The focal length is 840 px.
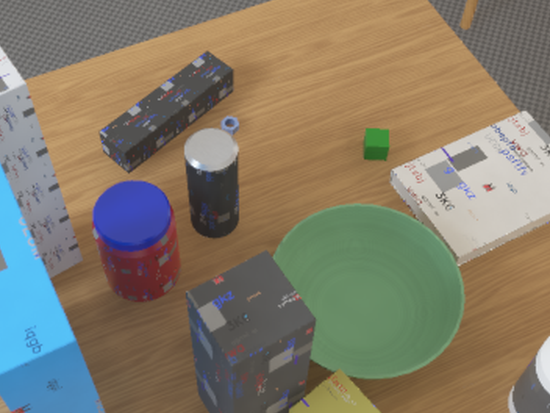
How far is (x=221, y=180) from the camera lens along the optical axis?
0.82 meters

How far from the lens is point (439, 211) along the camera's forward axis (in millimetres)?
915

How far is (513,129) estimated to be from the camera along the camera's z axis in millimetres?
981

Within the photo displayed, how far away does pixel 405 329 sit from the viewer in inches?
33.75

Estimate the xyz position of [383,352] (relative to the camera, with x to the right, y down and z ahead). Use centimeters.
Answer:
(10.8, 14.5, 84.2)

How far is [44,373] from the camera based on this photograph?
20.80 inches

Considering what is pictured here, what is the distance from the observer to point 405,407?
0.82 meters

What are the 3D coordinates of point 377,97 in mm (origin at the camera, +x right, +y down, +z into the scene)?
(125, -133, 1032)

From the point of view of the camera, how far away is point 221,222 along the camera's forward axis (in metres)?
0.89

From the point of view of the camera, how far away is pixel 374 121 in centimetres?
101.2

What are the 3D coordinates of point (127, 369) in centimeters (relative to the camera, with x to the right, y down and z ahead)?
(-14.6, 16.2, 83.0)

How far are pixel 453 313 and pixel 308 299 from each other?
0.15m

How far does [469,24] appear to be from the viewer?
231.2 cm
